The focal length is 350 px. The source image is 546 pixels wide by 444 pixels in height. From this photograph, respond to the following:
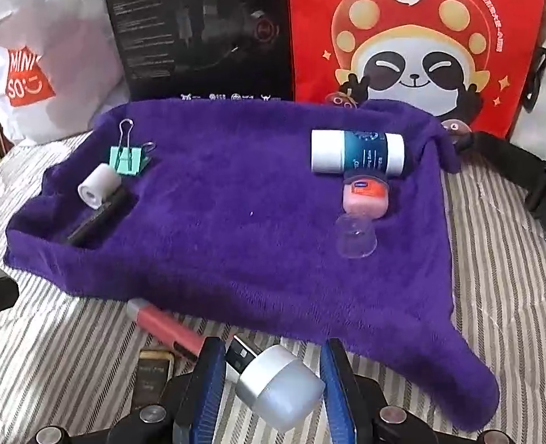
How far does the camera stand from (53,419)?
16.5cm

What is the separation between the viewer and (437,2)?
23.2 cm

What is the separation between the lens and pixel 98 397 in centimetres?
17.7

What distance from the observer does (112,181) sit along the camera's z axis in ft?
0.95

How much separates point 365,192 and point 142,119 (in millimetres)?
256

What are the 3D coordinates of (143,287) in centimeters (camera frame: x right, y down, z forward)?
(-8.0, 3.9, 20.3)

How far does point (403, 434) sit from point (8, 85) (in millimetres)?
504

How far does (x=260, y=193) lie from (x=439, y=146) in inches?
6.28

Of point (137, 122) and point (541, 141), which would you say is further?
point (137, 122)

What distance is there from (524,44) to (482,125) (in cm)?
9.9

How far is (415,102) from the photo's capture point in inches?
11.88

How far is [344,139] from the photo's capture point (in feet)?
0.88

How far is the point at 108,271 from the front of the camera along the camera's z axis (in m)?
0.20

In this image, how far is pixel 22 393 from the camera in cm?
17.6

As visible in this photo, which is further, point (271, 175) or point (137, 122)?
point (137, 122)

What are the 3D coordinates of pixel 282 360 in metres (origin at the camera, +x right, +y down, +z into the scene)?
(0.003, 0.043, 0.102)

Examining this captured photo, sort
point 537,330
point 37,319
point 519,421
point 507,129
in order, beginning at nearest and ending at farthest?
point 519,421 < point 537,330 < point 37,319 < point 507,129

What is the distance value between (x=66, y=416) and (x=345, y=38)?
1.205ft

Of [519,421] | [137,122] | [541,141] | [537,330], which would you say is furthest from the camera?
[137,122]

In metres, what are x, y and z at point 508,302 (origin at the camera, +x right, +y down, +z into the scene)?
(0.164, 0.052, 0.198)

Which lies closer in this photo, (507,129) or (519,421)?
(519,421)

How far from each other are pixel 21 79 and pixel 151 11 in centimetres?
17.3

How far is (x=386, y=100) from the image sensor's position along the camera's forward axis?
30.0 centimetres
